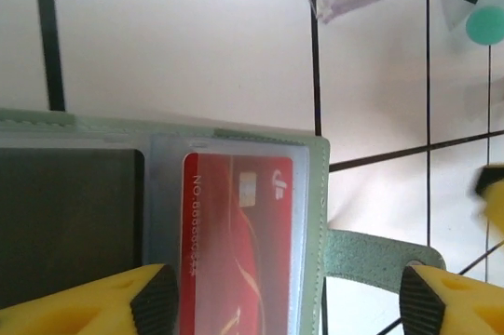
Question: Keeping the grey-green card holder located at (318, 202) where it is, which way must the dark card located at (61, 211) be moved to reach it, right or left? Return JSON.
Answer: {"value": "right"}

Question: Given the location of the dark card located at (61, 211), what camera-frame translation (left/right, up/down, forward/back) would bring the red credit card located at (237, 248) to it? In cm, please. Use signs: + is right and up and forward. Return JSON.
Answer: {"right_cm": -4, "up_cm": 2, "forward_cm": -3}

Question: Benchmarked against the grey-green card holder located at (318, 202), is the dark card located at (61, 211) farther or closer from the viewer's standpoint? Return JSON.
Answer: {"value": "closer"}

